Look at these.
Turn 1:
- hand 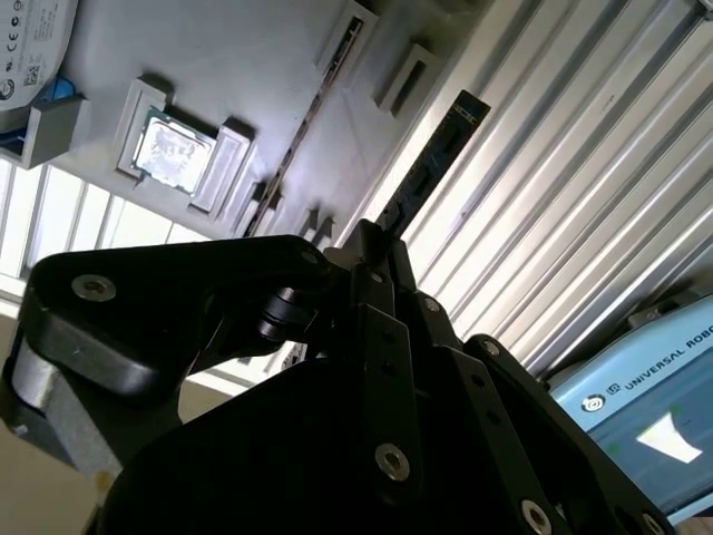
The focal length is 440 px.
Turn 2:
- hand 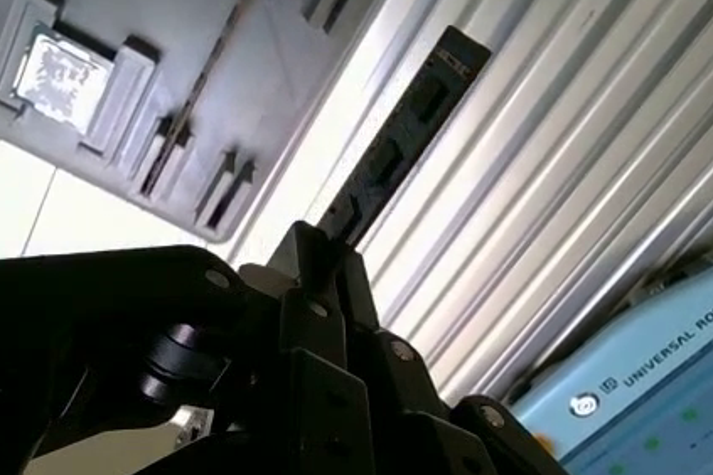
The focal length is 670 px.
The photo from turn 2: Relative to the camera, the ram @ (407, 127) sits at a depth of 5.3 inches.
